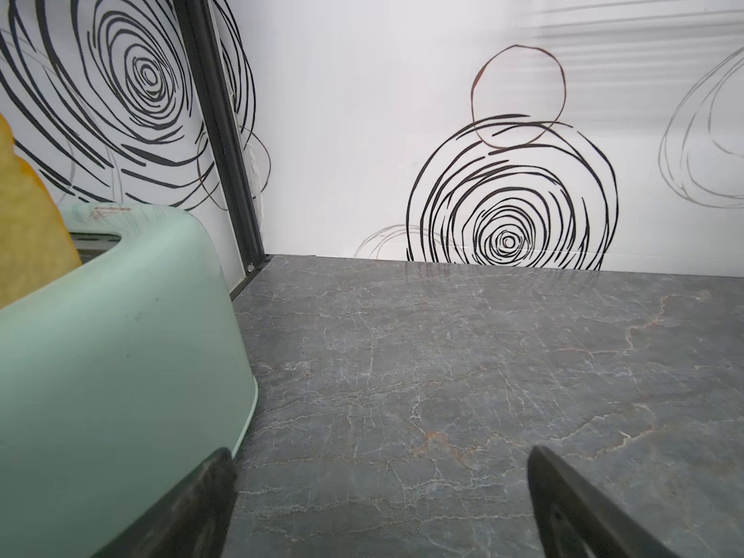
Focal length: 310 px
Right or left: which way to slide the gripper toward the mint toaster at column 82, row 387?
A) left
B) right

A

What forward distance along the approach axis separates the fingertips from the mint toaster at column 82, row 387? Answer in inches. A rough figure will do.

1 in.

